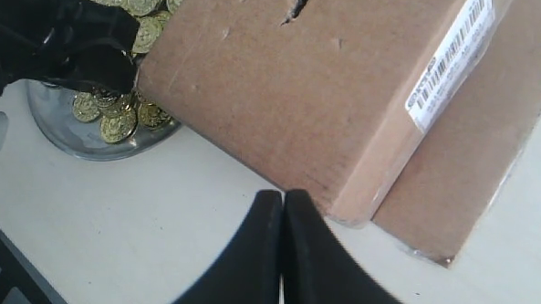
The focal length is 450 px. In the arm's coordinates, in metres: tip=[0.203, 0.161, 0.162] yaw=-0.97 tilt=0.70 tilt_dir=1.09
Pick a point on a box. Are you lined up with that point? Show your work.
Box: at (303, 54)
Where the gripper would land if lowered straight down: (350, 217)
Error right in the picture ≈ -0.018 m
Error up in the picture ≈ 0.075 m
Picture right, in the arm's axes = (cos(yaw), sin(yaw)) = (cos(-0.97), sin(-0.97)) = (0.565, -0.825)
Picture up, in the arm's axes = (-sin(yaw), cos(yaw)) = (0.825, 0.565)
Move = error right × picture right + error up × picture up = -0.018 × (0.565, -0.825) + 0.075 × (0.825, 0.565) = (0.052, 0.057) m
Goal = tip + move = (0.203, 0.161) + (0.052, 0.057) = (0.255, 0.218) m
Length of the move = √(0.052² + 0.057²) = 0.077 m
Lined up (within 0.02 m)? 0.077 ≥ 0.02, so no
